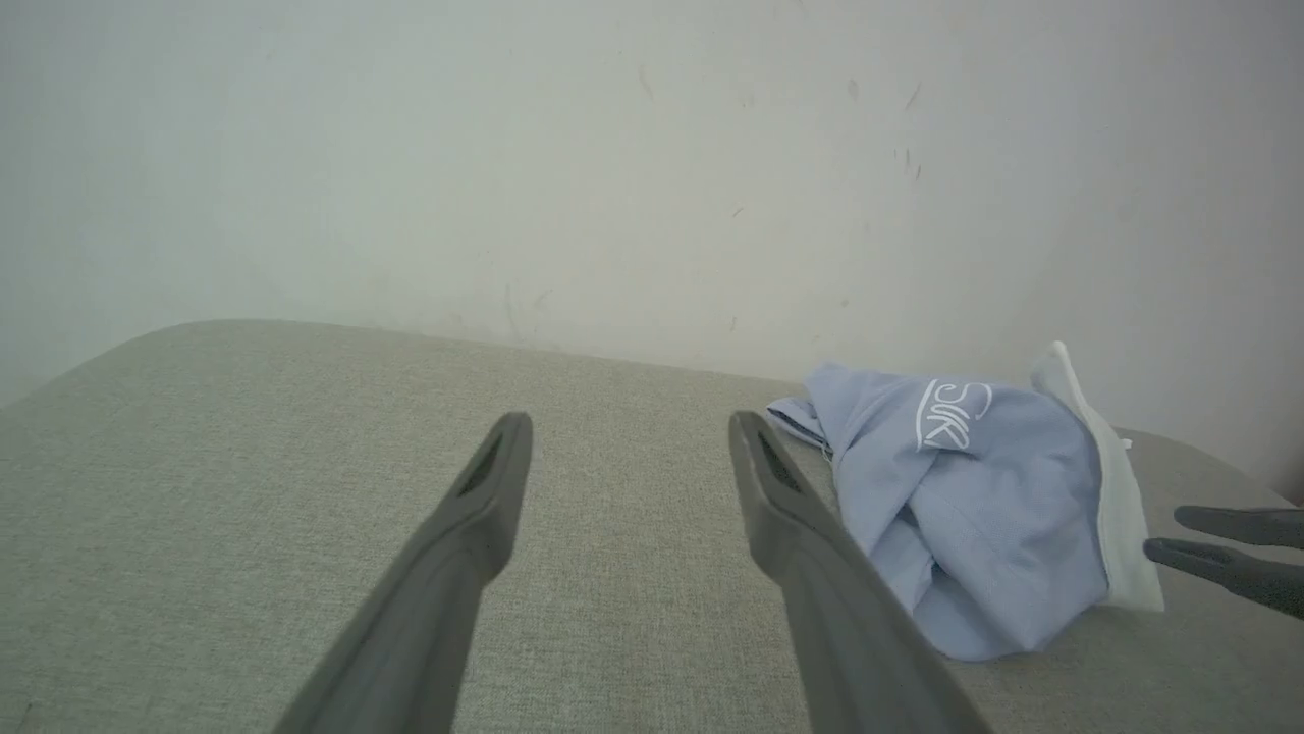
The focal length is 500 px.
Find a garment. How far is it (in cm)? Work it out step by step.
Position in the image: (989, 497)
Edges: (929, 377), (1020, 651)
Size in the image = sqrt((1020 - 929)**2 + (651 - 377)**2) = 289 px
Actual size ~ 13.4 cm
Depth = focal length * actual size / size in the image = 500 * 13.4 / 289 = 23.2 cm
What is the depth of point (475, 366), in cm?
38.8
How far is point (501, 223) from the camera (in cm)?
52.5
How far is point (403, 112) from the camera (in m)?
0.468
